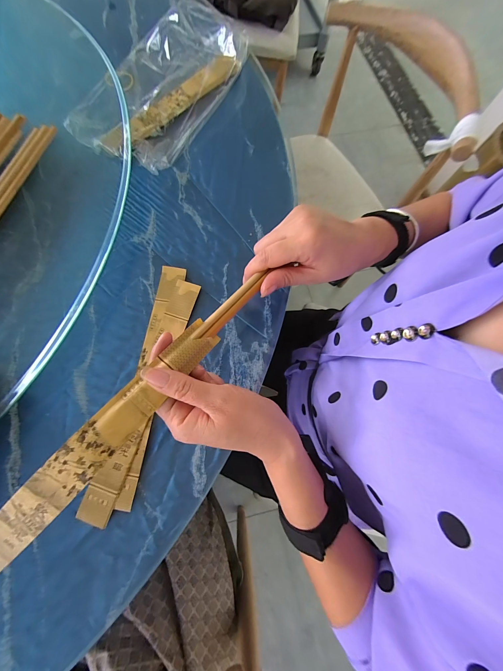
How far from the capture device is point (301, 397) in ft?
1.372

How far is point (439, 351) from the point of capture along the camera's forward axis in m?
0.190

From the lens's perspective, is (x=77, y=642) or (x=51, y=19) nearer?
(x=77, y=642)

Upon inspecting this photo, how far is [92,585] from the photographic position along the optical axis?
24.3 centimetres

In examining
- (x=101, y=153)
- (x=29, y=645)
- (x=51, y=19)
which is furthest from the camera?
(x=51, y=19)

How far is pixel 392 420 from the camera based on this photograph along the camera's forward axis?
0.198 m

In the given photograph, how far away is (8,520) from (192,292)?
0.246m

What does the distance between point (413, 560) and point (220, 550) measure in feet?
1.451

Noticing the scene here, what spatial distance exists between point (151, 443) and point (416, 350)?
263 millimetres

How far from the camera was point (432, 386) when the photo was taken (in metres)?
0.187

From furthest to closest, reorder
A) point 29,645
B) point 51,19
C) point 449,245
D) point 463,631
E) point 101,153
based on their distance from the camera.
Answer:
point 51,19, point 101,153, point 29,645, point 449,245, point 463,631

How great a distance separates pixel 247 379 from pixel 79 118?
439mm

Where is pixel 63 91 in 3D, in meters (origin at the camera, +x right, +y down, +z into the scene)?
(-0.301, -0.389, 0.398)

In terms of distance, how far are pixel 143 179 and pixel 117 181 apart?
0.115ft

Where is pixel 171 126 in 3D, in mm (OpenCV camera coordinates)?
(-121, -313, 381)

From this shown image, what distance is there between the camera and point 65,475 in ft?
0.574

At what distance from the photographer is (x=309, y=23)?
1.303 m

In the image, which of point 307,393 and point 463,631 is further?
point 307,393

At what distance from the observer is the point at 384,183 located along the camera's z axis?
4.264 feet

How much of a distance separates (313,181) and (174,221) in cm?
58.1

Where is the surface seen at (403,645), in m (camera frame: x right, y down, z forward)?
(0.109, 0.224, 0.203)

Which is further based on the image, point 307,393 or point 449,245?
point 307,393

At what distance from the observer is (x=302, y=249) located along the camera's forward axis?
0.228 m
